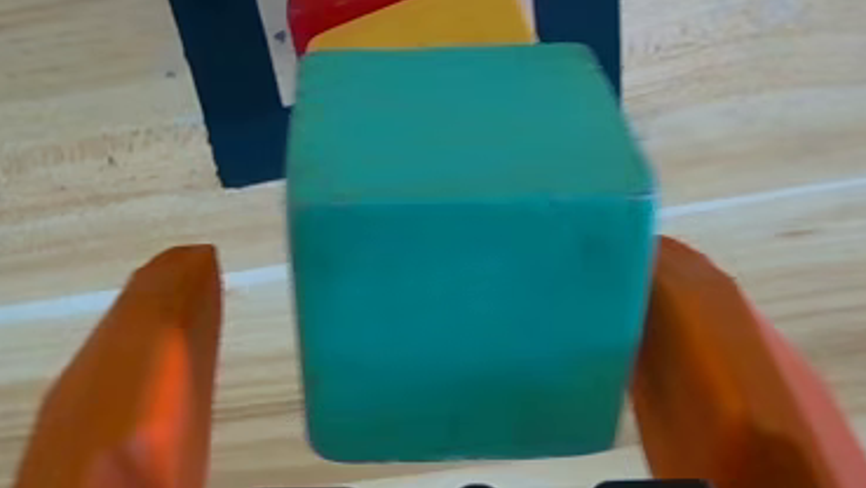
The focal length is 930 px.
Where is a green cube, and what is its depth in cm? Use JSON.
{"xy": [472, 193], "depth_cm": 9.8}
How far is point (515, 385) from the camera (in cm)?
11.0
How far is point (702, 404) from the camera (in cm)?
10.9
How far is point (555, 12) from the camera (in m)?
0.212
